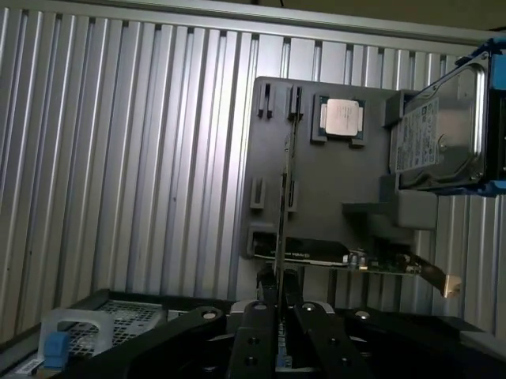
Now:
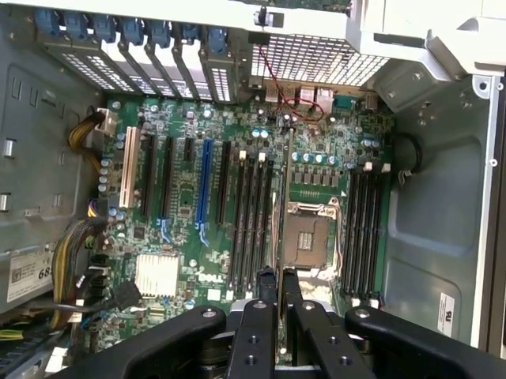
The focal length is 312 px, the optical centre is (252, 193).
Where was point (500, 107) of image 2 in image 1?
out of view
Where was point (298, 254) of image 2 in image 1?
out of view
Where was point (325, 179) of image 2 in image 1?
out of view
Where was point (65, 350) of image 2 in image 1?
out of view
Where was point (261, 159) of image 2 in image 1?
out of view
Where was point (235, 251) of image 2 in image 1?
out of view
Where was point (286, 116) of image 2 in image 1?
hidden
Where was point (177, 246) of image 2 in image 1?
out of view
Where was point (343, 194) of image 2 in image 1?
out of view
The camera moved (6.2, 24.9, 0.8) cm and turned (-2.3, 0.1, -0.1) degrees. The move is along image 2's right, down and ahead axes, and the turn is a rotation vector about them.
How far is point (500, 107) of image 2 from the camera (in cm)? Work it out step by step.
Match in image 1: out of view, so can't triangulate
Depth ≈ 20.0 cm
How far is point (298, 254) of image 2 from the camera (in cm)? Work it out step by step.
Match in image 1: out of view, so can't triangulate
Depth ≈ 34.2 cm
